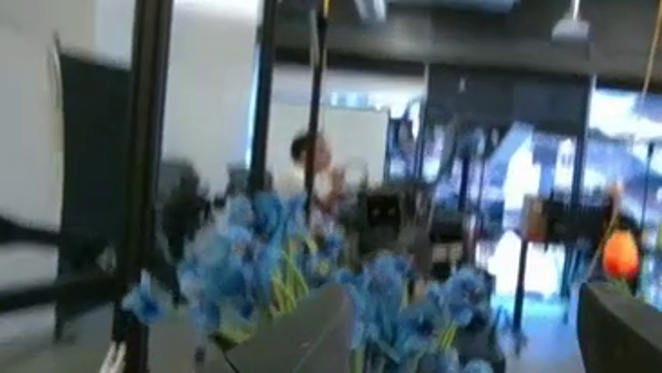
Is distance camera to the surface at (594, 172) smaller than 1.6 metres? (yes/no)
no
What distance separates the surface at (648, 160) from the camera?
3.56 metres
Could you check if the surface at (283, 277) is closer to the camera than 0.2 metres? (yes/no)
no
Depth comparison between the surface at (301, 40) and the surface at (288, 372): which is farther?
the surface at (301, 40)
From where this photo was taken, how far away is the surface at (293, 47)?
3.83 metres
